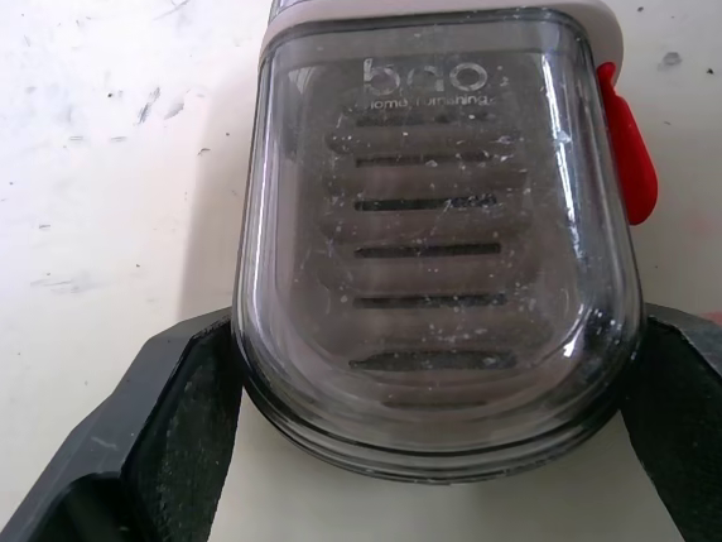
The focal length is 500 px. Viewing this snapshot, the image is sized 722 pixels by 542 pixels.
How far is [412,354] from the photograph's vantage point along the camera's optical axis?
74mm

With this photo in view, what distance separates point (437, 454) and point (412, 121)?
2.16 inches

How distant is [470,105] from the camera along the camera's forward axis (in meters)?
0.09

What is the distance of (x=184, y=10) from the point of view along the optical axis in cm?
15.8

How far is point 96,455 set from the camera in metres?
0.06

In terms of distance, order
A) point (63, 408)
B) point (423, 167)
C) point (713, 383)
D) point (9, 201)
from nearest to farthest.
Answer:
point (713, 383) < point (423, 167) < point (63, 408) < point (9, 201)

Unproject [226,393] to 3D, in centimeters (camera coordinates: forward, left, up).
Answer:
(8.7, 2.4, -2.2)

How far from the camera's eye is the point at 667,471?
7.3 cm

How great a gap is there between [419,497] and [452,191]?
0.178 feet

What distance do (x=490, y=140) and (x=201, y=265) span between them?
0.233 feet

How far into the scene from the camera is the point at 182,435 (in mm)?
69

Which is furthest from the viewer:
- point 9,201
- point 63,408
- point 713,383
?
point 9,201

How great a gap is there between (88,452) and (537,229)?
6.9 cm

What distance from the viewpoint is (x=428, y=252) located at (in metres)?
0.08

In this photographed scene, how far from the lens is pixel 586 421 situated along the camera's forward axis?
0.07 metres

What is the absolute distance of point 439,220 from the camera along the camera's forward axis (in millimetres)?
80

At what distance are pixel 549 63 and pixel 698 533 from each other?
0.08 meters

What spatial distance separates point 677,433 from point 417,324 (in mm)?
42

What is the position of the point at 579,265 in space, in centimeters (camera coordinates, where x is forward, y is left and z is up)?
(7.4, -3.4, 0.1)

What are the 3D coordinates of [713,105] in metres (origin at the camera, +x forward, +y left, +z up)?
(0.118, -0.088, 0.041)

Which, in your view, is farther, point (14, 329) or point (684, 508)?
point (14, 329)

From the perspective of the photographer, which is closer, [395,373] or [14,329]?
[395,373]

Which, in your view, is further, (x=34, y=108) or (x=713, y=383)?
(x=34, y=108)
